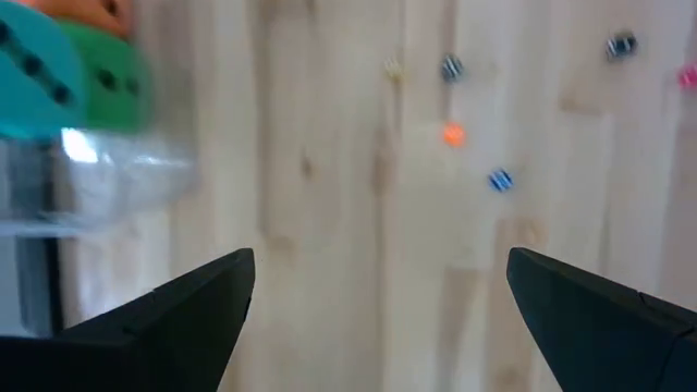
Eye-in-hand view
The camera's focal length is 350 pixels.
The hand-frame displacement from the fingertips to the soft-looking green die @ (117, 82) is 210 millimeters to the left, 48 millimeters up and 216 millimeters forward.
